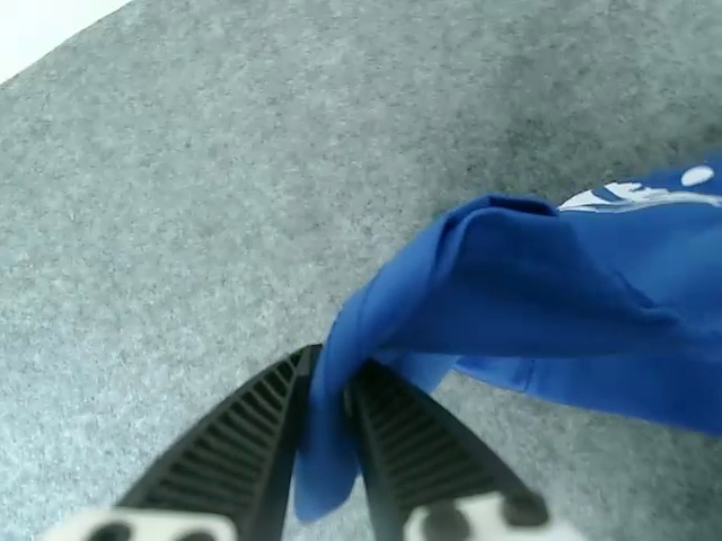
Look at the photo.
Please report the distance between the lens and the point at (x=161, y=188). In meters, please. 0.361 m
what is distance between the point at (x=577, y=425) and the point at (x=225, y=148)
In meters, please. 0.277 m
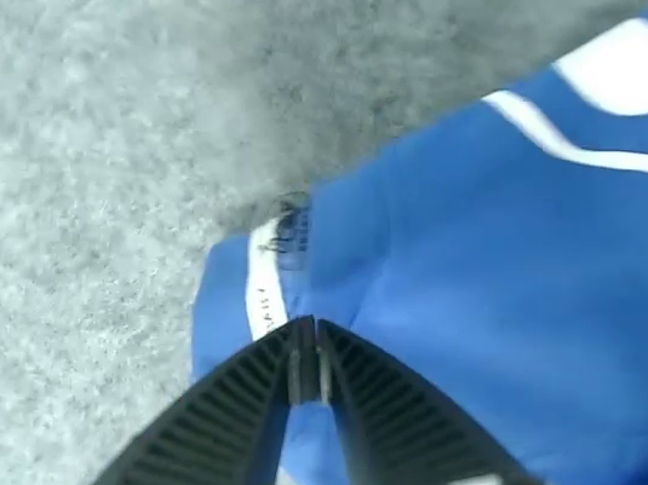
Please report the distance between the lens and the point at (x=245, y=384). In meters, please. 0.108 m
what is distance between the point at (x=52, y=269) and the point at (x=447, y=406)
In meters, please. 0.139 m
